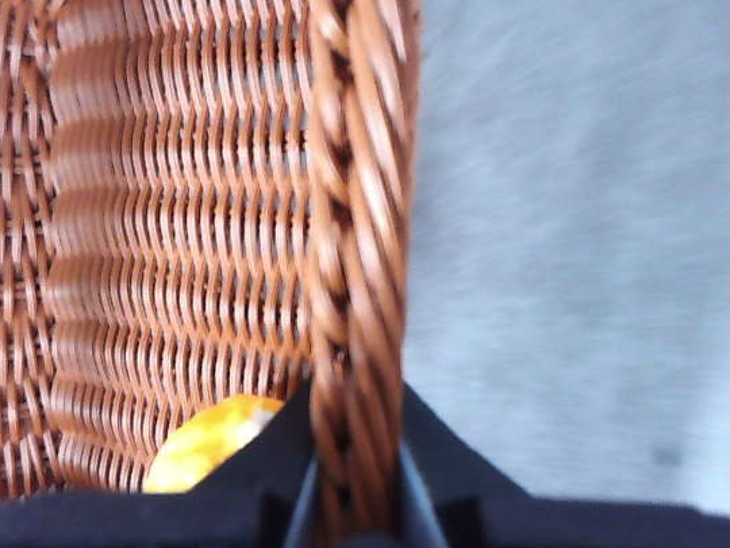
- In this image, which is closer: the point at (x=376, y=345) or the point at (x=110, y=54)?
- the point at (x=376, y=345)
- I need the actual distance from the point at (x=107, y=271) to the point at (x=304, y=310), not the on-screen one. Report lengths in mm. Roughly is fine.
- 90 mm
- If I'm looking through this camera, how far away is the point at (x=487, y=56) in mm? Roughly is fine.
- 231 mm
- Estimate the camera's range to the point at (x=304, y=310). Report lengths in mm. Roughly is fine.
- 165 mm
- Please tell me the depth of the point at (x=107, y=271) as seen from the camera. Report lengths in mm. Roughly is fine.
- 214 mm
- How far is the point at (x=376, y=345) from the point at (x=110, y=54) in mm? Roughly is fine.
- 170 mm
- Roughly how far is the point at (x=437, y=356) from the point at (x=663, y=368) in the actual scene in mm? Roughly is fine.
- 76 mm
